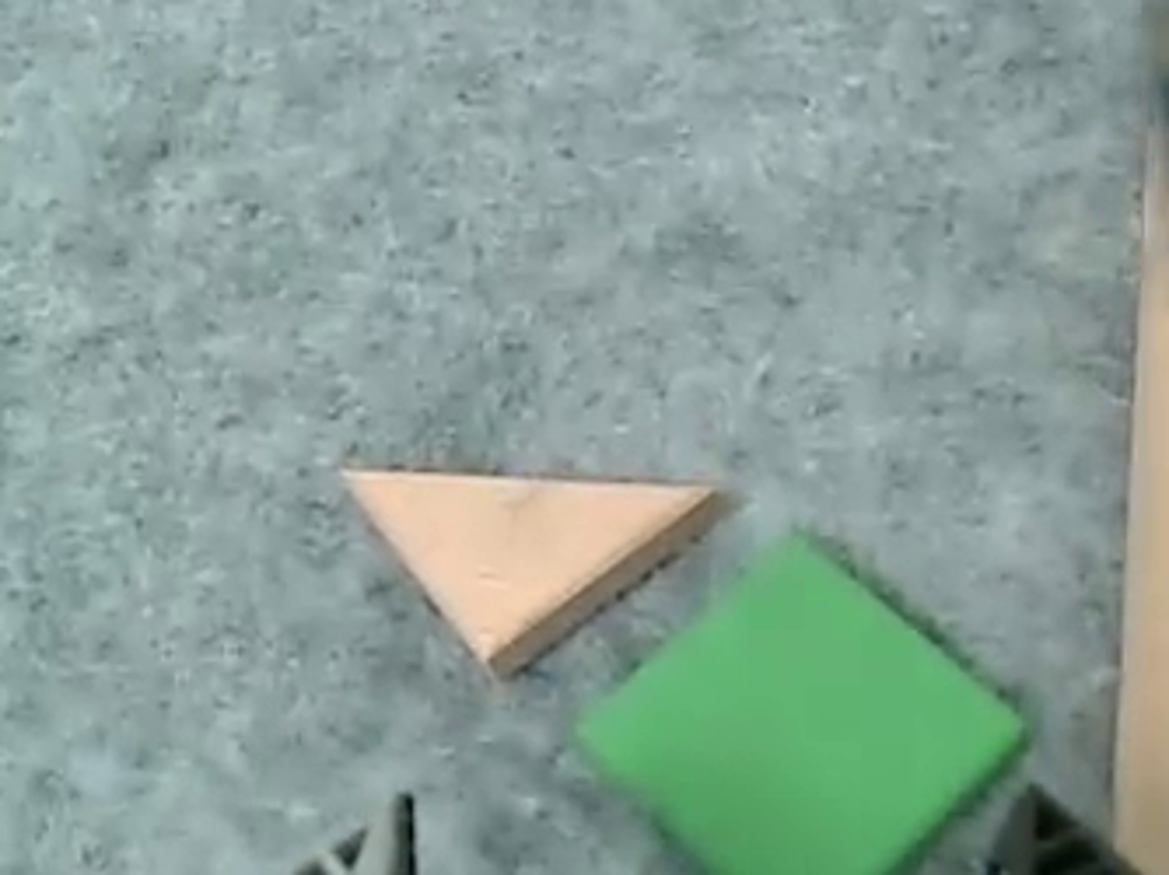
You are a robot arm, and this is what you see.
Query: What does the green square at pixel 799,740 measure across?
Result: around 3.4cm
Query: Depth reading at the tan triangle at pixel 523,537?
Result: around 18.7cm
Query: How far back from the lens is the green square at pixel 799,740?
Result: around 16.5cm
